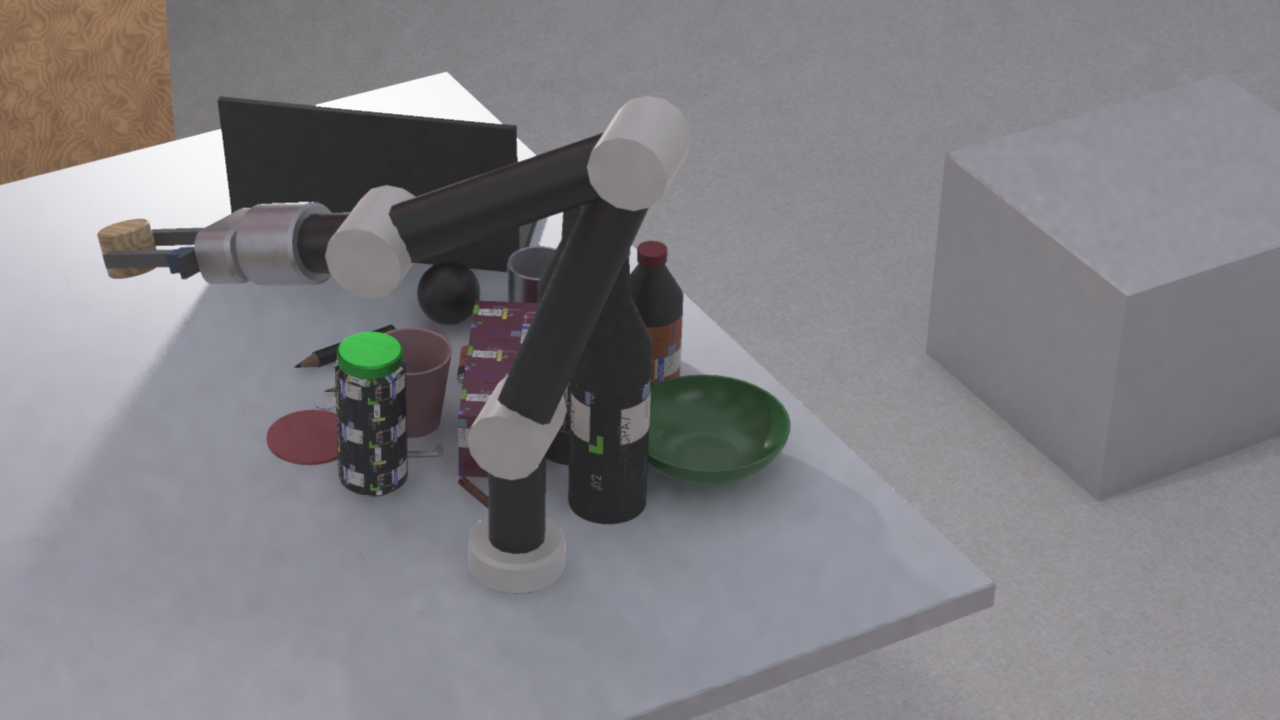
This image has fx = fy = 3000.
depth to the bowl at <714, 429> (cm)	300
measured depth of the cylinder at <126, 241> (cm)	273
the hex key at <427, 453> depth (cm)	295
